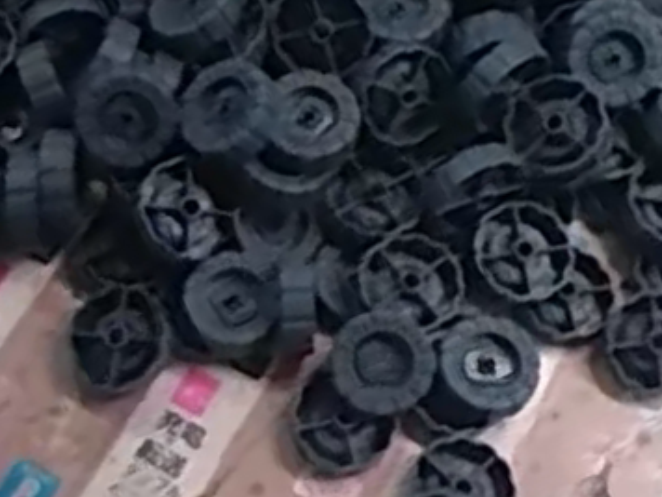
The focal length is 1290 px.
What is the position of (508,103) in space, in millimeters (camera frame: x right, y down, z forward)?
(70, -58, 512)

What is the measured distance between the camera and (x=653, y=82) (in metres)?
0.527

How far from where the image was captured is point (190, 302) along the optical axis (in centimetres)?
48.6

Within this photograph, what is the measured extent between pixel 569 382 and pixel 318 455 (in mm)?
106

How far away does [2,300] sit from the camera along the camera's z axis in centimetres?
50.9

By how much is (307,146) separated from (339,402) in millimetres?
98

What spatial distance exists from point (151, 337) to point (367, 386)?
0.272ft

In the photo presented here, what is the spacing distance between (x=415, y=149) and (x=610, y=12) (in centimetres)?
9.8

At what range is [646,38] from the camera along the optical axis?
1.707ft

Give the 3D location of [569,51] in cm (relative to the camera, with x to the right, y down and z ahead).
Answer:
(9.7, -8.0, 52.7)

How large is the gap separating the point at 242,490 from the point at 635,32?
0.782 ft

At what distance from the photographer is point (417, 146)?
0.519 meters

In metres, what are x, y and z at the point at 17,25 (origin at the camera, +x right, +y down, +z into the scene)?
(-0.130, -0.093, 0.534)

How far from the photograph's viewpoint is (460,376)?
0.485 m

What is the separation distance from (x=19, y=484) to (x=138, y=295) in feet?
0.272

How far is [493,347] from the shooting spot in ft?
1.613

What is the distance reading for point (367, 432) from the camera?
484 mm

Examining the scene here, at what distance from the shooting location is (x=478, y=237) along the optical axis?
0.509 meters
